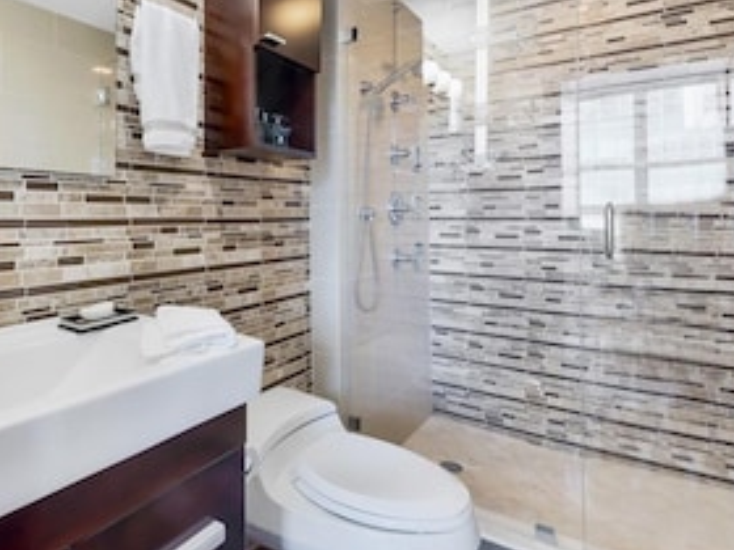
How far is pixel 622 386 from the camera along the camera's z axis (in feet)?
8.38

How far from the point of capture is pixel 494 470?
240 centimetres

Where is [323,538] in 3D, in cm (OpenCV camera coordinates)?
(-13, 59, 133)

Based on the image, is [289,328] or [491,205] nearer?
[289,328]

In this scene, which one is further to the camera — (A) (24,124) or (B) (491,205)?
(B) (491,205)

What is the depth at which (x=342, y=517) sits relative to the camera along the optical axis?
1337 mm

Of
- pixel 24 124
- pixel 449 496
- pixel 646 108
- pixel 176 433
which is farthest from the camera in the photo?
pixel 646 108

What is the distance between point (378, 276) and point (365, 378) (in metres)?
0.43

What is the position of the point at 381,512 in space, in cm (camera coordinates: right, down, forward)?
(0, 52, 131)

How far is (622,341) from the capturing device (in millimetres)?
2522

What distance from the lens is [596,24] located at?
240cm

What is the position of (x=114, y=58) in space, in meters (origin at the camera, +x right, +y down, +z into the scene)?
(-0.64, -0.54, 1.19)

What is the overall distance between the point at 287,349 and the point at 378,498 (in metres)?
0.74

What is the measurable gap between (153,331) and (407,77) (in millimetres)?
1883

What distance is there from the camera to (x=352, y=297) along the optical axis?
2.17 meters

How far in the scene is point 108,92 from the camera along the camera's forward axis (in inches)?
46.5

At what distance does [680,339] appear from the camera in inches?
97.2

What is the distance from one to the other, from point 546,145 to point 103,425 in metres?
2.27

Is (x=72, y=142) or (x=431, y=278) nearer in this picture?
(x=72, y=142)

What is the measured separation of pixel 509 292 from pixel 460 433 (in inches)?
27.3

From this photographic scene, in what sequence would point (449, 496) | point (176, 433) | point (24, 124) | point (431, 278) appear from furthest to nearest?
point (431, 278)
point (449, 496)
point (24, 124)
point (176, 433)

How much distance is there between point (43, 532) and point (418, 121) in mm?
2282

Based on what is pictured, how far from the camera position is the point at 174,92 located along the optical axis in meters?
1.30
